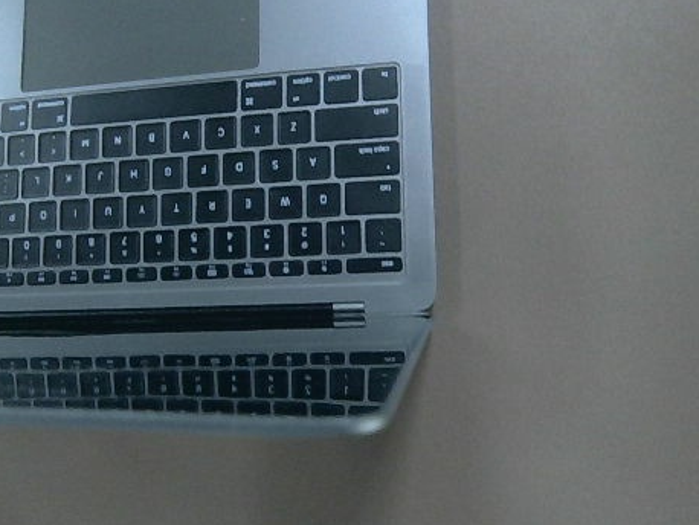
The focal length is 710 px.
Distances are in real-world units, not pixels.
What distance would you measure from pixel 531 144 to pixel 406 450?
15.6 centimetres

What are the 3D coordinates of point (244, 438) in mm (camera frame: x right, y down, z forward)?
(-52, 87, 346)

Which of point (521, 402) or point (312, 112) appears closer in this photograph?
point (521, 402)

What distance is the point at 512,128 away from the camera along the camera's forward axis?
0.34 m

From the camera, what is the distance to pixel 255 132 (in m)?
0.35

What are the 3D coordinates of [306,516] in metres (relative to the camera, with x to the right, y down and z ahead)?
(-0.021, 0.122, 0.338)

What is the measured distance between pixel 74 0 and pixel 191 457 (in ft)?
0.83

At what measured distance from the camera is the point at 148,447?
1.162ft

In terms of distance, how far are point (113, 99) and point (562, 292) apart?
247 mm

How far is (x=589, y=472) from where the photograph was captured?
0.32 m

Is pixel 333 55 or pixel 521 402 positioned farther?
pixel 333 55

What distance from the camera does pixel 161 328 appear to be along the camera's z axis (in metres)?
0.35

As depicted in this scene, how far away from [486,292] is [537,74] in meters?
0.11

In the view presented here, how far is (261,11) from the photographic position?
36.1 cm

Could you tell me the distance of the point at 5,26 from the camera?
387 mm

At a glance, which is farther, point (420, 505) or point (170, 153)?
point (170, 153)

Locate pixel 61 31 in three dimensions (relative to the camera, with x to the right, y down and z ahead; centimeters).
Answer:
(-15.8, -12.7, 38.0)

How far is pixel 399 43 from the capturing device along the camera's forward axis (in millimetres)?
347

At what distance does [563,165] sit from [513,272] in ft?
0.18

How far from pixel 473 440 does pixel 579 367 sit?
58 millimetres

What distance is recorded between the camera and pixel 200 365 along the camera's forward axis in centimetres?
25.5
